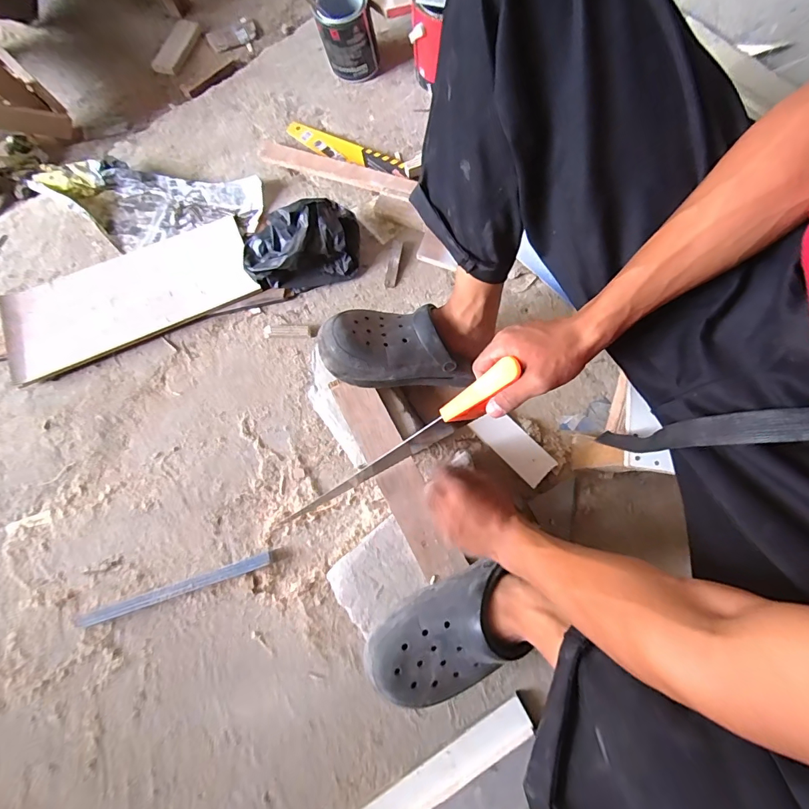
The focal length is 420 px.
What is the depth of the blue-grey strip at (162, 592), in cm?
58.9
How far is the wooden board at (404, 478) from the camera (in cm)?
57.5
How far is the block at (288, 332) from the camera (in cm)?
71.6
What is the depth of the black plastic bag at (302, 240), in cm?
72.1
